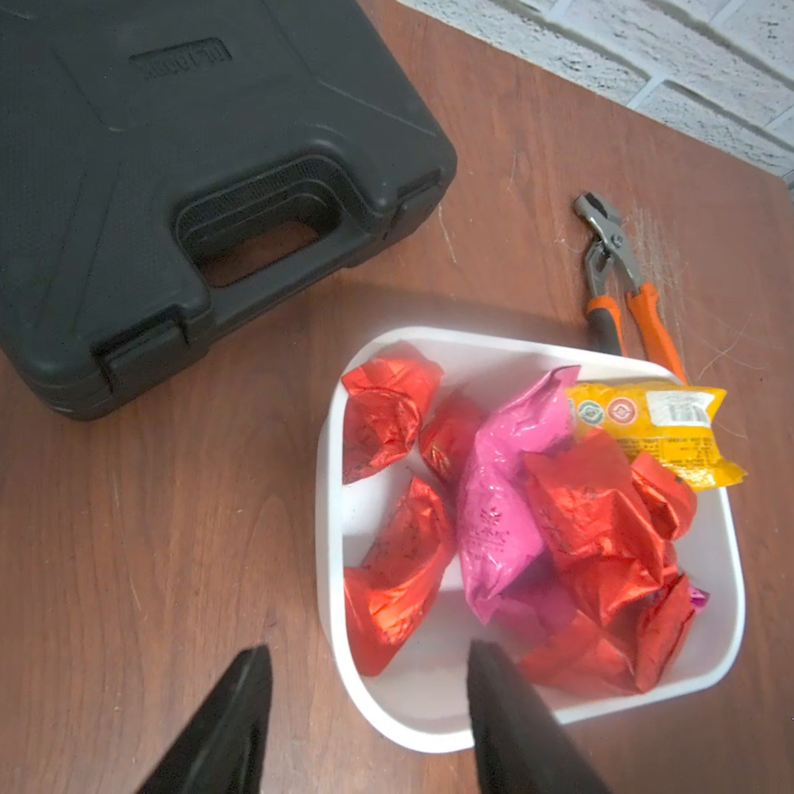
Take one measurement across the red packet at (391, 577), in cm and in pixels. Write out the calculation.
True size ~ 3.9 cm
Endpoints: (365, 557), (430, 606)
Size in pixels = sqrt((430 - 365)**2 + (606 - 557)**2) = 81 px
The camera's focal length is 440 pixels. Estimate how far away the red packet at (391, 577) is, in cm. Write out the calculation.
Depth = focal length * true size / size in pixels = 440 * 3.9 / 81 = 21.2 cm
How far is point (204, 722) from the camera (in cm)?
7.0
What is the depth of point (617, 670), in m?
0.193
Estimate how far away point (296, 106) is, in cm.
21.5
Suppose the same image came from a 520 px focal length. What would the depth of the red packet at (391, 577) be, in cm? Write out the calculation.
Depth = focal length * true size / size in pixels = 520 * 3.9 / 81 = 25.0 cm
